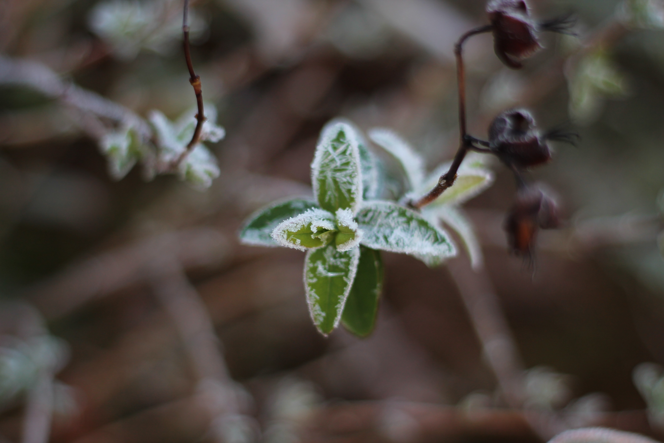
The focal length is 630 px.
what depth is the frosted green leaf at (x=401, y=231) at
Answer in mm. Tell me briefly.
Roughly 103 mm.
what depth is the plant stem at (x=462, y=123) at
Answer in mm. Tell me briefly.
Roughly 97 mm.
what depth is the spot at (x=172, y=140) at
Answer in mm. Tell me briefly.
Roughly 120 mm.
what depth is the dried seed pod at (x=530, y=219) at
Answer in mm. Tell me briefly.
Roughly 106 mm.
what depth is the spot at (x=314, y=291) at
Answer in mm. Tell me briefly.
Roughly 101 mm.
